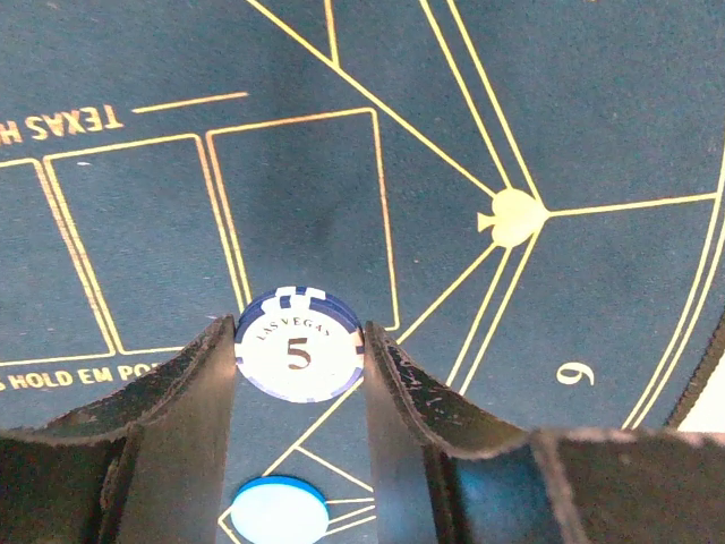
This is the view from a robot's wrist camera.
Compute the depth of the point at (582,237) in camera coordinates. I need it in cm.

18.9 cm

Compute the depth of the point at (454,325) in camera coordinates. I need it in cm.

20.6 cm

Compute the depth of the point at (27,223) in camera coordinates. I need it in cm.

18.3 cm

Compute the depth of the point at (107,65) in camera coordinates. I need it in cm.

15.9 cm

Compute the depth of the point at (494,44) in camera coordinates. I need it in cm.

16.0 cm

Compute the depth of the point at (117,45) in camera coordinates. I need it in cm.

15.6 cm

